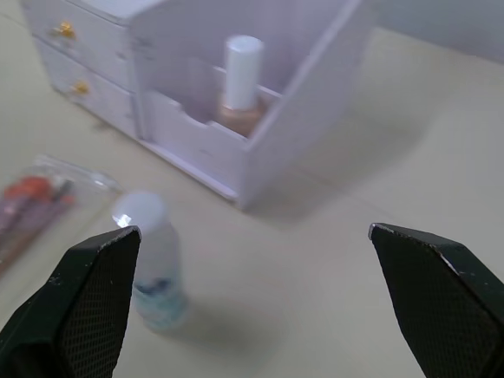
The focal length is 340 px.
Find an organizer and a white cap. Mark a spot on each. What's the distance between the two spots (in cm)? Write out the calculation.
Organizer: pixel (140, 62), depth ≈ 26.3 cm
White cap: pixel (245, 49), depth ≈ 21.8 cm
Offset across the image ≈ 7.8 cm
Depth offset = 26.3 - 21.8 = 4.5 cm
Distance = √(offset across the image² + depth offset²) = √(7.8² + 4.5²) = 9.0 cm
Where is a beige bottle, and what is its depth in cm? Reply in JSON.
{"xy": [242, 108], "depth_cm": 24.9}
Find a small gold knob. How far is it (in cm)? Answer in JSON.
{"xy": [65, 30], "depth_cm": 29.1}
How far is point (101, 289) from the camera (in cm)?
7.2
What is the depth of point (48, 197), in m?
0.278
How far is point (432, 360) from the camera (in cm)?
7.3
